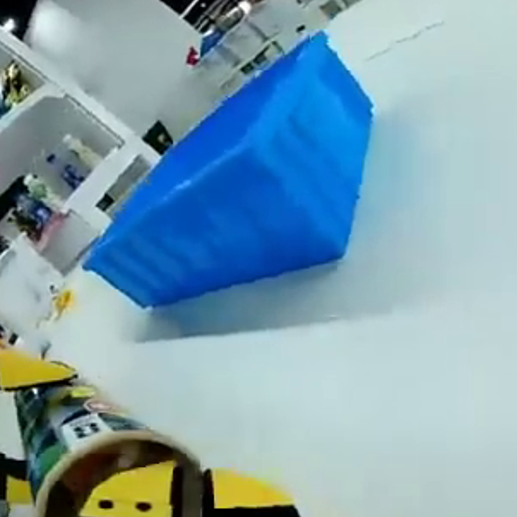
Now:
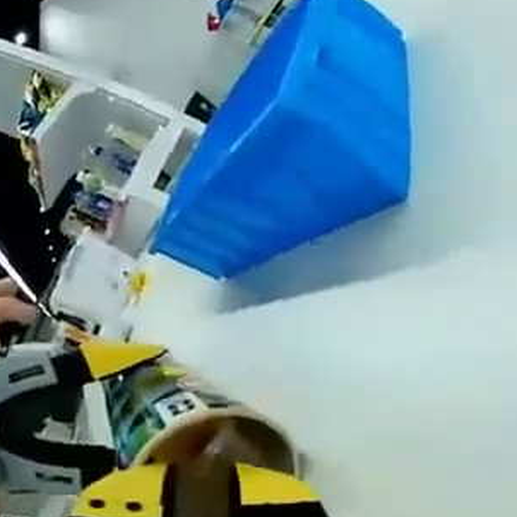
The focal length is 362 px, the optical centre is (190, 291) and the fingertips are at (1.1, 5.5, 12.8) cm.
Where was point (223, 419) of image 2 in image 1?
[131, 442]
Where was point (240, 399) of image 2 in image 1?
[147, 424]
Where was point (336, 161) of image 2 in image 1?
[283, 213]
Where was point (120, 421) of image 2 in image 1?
[32, 437]
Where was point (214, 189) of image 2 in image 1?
[159, 218]
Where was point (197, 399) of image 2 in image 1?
[103, 422]
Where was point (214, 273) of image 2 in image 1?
[142, 301]
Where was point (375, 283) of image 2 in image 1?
[299, 331]
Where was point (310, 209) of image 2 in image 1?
[249, 254]
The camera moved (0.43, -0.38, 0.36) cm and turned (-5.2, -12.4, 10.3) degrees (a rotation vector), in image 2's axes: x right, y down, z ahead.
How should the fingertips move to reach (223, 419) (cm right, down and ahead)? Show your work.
Same point in image 1: (131, 442)
Lens distortion: too large to triangulate
Depth by eye ≈ 12.6 cm
Right of the camera ≈ 1.2 cm
Down from the camera ≈ 4.7 cm
Offset = (right, down, depth) − fingertips = (1.2, 4.7, 12.6) − (1.1, 5.5, 12.8) = (0.1, -0.8, -0.2) cm
Is that point where the fingertips would close? yes
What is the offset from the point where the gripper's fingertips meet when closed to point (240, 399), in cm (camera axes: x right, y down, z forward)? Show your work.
Same point in image 1: (147, 424)
Lens distortion: too large to triangulate
Depth by eye ≈ 20.5 cm
Right of the camera ≈ 2.9 cm
Down from the camera ≈ 6.4 cm
Offset = (right, down, depth) − fingertips = (2.9, 6.4, 20.5) − (1.1, 5.5, 12.8) = (1.8, 0.9, 7.7) cm
Is that point where the fingertips would close? no
